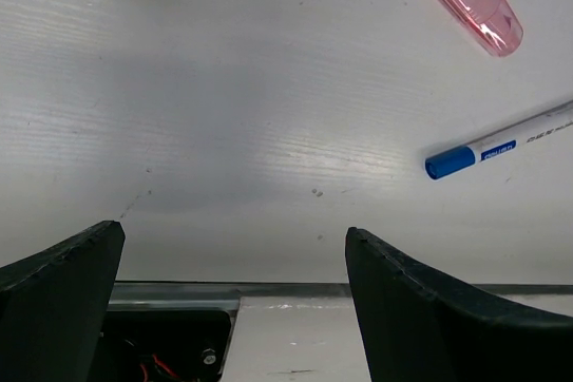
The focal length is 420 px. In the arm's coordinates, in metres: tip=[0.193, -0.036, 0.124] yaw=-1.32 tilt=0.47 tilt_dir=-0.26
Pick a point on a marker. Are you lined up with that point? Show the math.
Marker: pixel (566, 115)
Going straight down, the gripper lands at: (192, 127)
Error right in the picture ≈ 0.269 m
Error up in the picture ≈ -0.006 m (measured in the arm's xy plane; from this camera angle, the point appears above the landing spot)
Picture right, in the arm's axes = (cos(yaw), sin(yaw)) = (cos(-1.32), sin(-1.32)) = (0.248, -0.969)
Picture up, in the arm's axes = (-sin(yaw), cos(yaw)) = (0.969, 0.248)
Move = error right * picture right + error up * picture up = 0.269 * (0.248, -0.969) + (-0.006) * (0.969, 0.248) = (0.061, -0.262) m
New position = tip + move = (0.193, -0.036) + (0.061, -0.262) = (0.254, -0.298) m
Length of the move = sqrt(0.061^2 + (-0.262)^2) = 0.269 m
Lined up (within 0.02 m)? 0.269 >= 0.02, so no
